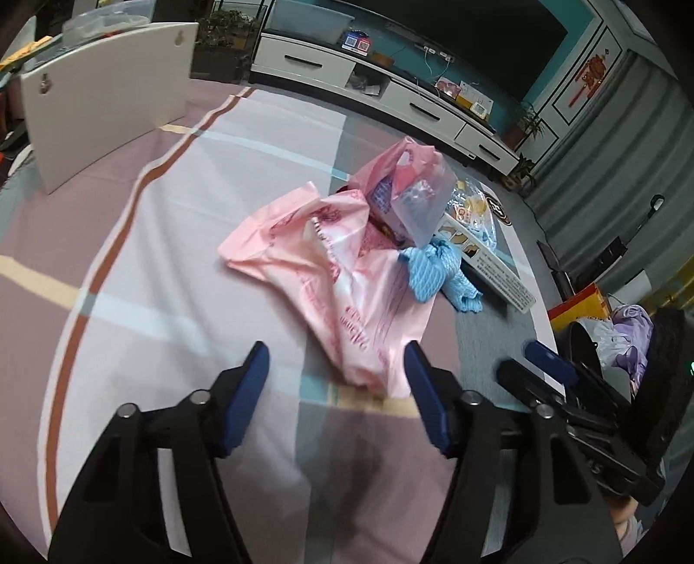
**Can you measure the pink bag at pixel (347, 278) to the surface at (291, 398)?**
7.2 cm

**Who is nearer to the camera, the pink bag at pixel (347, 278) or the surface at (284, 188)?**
The pink bag at pixel (347, 278)

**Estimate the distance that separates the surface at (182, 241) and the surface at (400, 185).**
14.1 cm

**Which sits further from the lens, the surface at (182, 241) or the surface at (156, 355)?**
The surface at (182, 241)

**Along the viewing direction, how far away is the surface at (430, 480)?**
12.9 cm

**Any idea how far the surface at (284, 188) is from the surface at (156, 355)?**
16.6 cm

